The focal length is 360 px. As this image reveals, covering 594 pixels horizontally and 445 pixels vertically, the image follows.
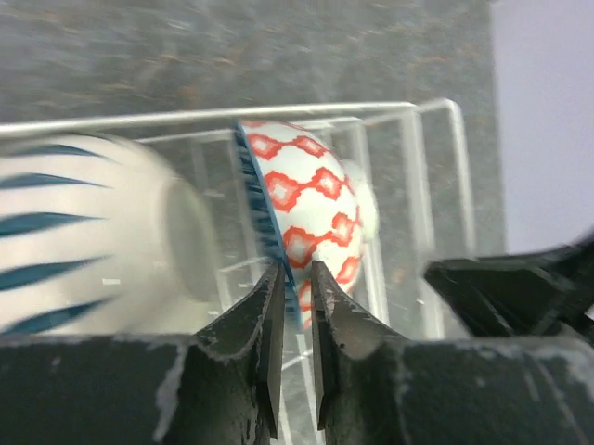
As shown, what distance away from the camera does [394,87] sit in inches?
15.58

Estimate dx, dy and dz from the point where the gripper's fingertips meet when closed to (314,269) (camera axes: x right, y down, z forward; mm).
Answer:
(7, -2, -17)

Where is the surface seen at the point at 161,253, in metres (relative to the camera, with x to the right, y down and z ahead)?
(-0.048, 0.011, 0.124)

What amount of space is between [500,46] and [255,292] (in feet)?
2.016

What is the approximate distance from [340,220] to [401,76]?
0.310m

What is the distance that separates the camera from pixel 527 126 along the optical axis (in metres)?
0.540

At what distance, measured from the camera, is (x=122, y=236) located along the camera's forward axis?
116mm

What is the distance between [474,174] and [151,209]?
0.483 m

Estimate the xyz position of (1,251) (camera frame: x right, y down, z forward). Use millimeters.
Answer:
(-82, 8, 97)

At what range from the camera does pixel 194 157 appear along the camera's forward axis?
0.264 m

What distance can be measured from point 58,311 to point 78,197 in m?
0.034

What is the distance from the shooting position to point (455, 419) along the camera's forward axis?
30 mm

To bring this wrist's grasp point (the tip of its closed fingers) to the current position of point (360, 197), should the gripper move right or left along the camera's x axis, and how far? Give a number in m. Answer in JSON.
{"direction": "right", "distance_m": 0.034}

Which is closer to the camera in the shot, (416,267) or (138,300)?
(138,300)

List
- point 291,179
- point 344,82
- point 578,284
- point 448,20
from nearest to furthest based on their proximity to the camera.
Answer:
point 291,179 → point 578,284 → point 344,82 → point 448,20

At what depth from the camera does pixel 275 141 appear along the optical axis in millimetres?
155

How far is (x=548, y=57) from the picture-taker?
1.665 ft

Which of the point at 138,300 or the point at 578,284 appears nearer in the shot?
the point at 138,300

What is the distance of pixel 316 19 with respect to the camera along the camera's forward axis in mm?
328

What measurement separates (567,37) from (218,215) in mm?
535

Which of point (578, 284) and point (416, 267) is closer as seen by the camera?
point (578, 284)

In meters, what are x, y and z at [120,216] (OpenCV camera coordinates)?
(-0.059, -0.002, 0.117)

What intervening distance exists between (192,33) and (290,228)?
0.197 meters

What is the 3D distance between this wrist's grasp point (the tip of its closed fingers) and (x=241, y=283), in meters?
0.152

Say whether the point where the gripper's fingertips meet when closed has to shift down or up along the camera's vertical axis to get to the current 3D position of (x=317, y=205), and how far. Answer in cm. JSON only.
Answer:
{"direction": "up", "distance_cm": 2.6}

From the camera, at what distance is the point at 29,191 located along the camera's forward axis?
0.105 m

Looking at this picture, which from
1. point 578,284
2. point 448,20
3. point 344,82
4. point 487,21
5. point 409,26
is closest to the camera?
point 578,284
